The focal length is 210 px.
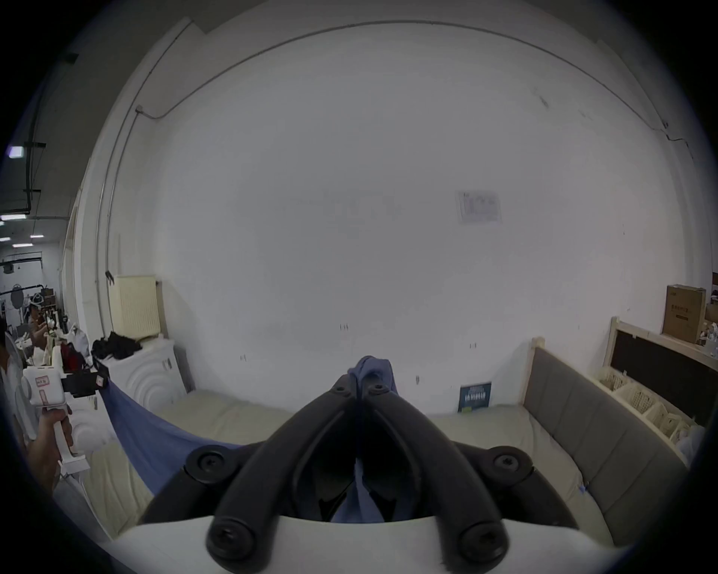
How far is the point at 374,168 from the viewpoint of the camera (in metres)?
0.885

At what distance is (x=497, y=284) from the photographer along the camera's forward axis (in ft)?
2.774

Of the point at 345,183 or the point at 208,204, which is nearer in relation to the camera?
the point at 345,183

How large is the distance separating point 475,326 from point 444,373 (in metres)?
0.274

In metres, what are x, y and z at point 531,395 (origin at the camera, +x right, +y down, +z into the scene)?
(0.815, 0.514, 0.699)

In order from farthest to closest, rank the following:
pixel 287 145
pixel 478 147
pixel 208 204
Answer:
pixel 208 204
pixel 287 145
pixel 478 147

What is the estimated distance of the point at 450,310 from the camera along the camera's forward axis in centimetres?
89.3

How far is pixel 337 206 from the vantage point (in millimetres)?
930

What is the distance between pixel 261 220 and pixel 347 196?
1.550ft

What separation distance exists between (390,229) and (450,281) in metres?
0.352

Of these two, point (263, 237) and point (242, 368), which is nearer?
point (263, 237)

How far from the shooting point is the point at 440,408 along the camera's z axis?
3.058 ft

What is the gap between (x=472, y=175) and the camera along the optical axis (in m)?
0.814

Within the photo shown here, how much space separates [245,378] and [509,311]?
1514mm

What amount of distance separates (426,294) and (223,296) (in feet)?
3.658

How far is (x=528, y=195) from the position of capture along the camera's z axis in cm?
76.9

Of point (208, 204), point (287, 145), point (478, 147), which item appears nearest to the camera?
point (478, 147)

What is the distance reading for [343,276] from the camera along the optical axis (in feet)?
3.138

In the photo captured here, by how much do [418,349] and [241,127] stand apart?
169.2 centimetres

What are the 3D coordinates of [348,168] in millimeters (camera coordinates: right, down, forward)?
(-49, -561, 904)

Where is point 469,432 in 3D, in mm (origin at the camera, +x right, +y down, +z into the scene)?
(479, 631, 703)

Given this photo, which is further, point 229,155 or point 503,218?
point 229,155

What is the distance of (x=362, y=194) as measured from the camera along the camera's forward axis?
0.907 metres
